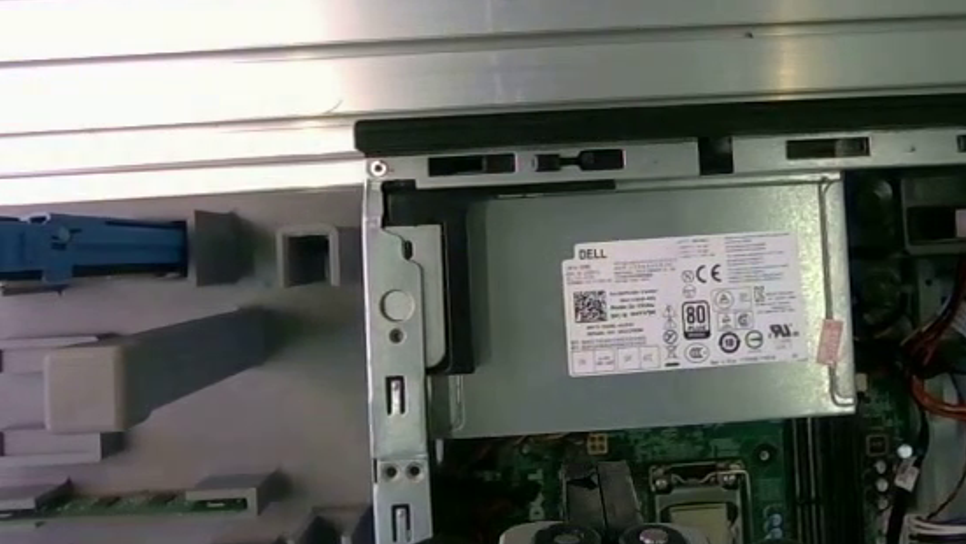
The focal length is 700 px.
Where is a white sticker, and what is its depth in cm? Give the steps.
Location: (679, 302)
Endpoints: (564, 311), (802, 294)
Apparent size = sqrt((802 - 564)^2 + (311 - 294)^2) = 239 px
Actual size: about 7.7 cm
Distance from the camera = focal length * actual size / apparent size = 700 * 7.7 / 239 = 22.6 cm
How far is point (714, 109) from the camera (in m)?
0.217
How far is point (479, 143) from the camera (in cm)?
21.4
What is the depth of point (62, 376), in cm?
23.1
